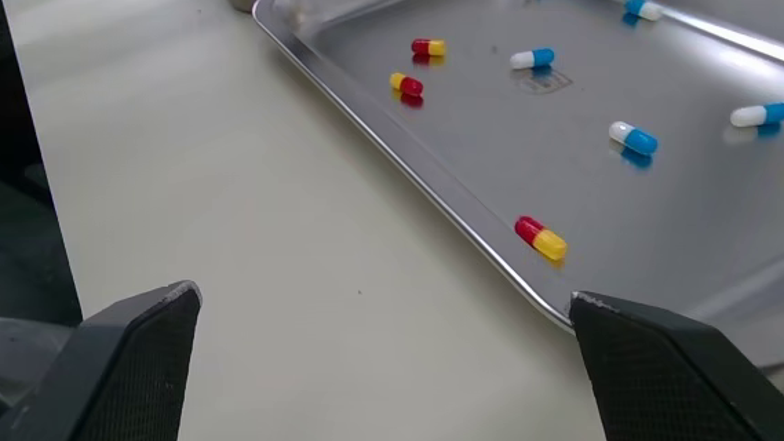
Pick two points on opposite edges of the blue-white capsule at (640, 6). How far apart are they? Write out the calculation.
Real size ≈ 1.9 cm
Edges: (626, 1), (660, 15)
Size in the image = sqrt((660 - 626)^2 + (15 - 1)^2) = 37 px
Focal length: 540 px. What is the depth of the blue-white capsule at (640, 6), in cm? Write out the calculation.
Distance from the camera = focal length * real size / size in the image = 540 * 1.9 / 37 = 27.7 cm
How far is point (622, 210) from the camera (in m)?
0.189
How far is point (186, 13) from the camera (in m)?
0.378
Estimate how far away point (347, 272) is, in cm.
18.9
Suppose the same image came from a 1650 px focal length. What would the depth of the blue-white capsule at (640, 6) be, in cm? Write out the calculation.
Distance from the camera = focal length * real size / size in the image = 1650 * 1.9 / 37 = 84.7 cm
